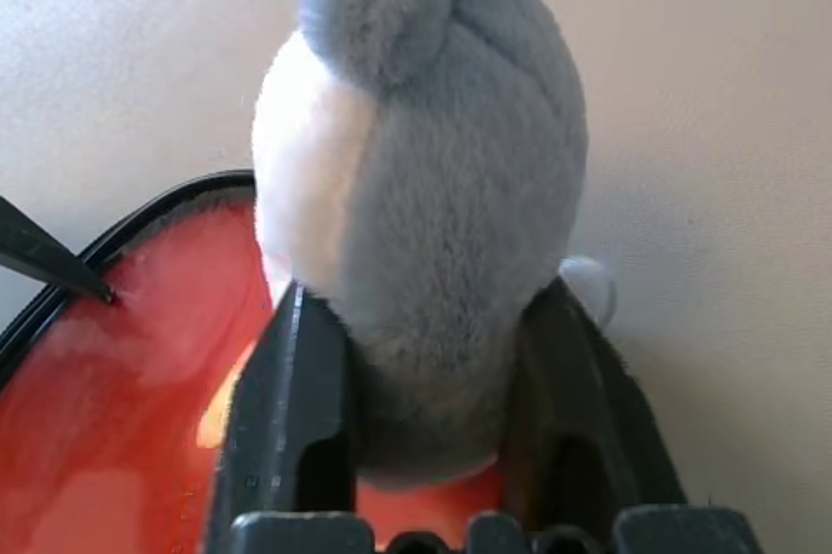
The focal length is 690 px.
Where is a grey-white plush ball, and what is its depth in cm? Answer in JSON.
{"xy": [428, 138], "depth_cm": 9.2}
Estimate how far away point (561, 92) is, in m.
0.099
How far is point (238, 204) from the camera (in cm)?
21.5
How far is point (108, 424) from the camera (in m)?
0.190
